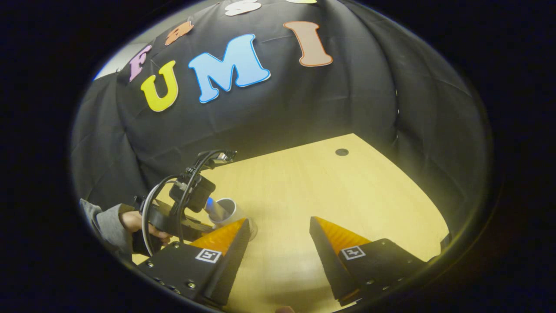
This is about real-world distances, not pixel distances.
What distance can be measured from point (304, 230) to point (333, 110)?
0.540 metres

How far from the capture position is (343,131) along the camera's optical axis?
1.994ft

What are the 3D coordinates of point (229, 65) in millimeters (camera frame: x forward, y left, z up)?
(437, 210, 455)

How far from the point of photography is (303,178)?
1.447 ft

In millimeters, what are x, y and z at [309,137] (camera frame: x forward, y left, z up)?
(621, -139, 120)

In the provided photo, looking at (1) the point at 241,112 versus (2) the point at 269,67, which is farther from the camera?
(1) the point at 241,112

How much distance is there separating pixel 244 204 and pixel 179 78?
740 millimetres

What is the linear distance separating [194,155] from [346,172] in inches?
28.81

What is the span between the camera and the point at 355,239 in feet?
0.284

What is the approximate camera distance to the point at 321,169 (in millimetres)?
455

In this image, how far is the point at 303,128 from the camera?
0.598m

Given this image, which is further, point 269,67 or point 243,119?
point 243,119

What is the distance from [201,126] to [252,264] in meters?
0.661

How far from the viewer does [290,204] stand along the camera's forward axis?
1.187 ft

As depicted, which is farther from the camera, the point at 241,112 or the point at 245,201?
the point at 241,112

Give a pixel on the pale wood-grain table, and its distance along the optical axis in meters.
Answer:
(330, 187), 0.376 meters

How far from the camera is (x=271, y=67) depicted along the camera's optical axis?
1.460 feet

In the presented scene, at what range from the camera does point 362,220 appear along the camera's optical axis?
25.1 cm
